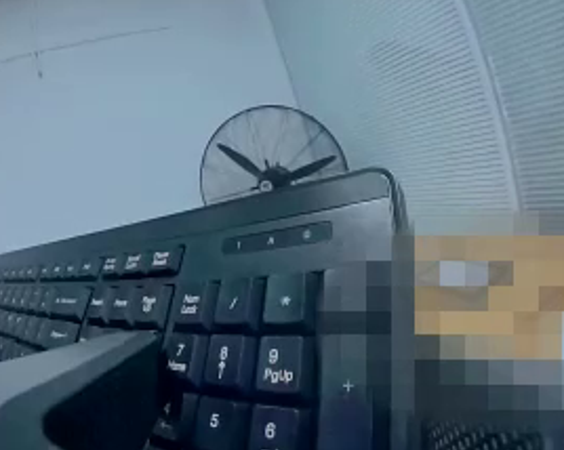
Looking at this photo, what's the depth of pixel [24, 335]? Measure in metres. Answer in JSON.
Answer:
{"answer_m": 0.132}
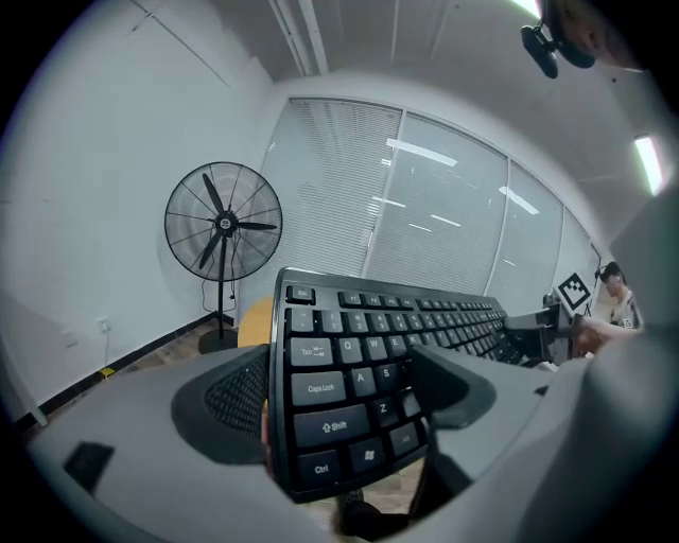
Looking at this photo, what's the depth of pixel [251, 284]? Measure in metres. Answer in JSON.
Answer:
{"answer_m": 1.358}
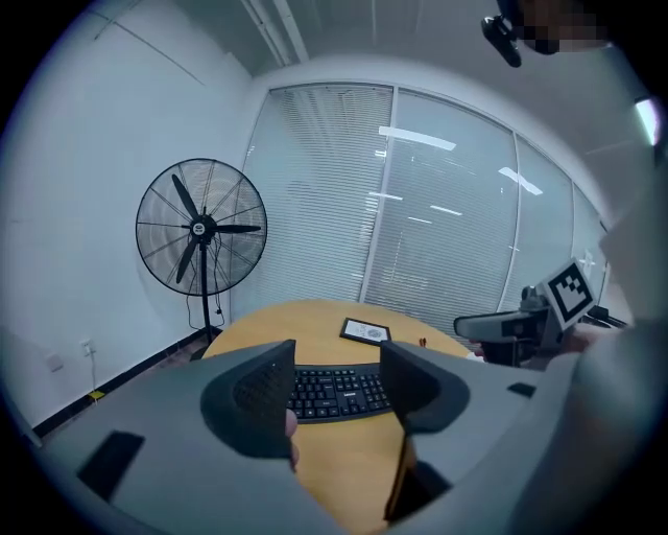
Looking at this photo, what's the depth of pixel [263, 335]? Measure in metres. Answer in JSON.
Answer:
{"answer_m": 0.471}
